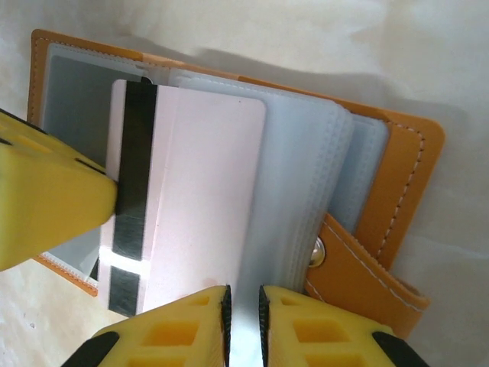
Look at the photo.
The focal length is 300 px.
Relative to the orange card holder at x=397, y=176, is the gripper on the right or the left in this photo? Left.
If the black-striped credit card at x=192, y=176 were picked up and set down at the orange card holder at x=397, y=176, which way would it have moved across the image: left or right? Right.
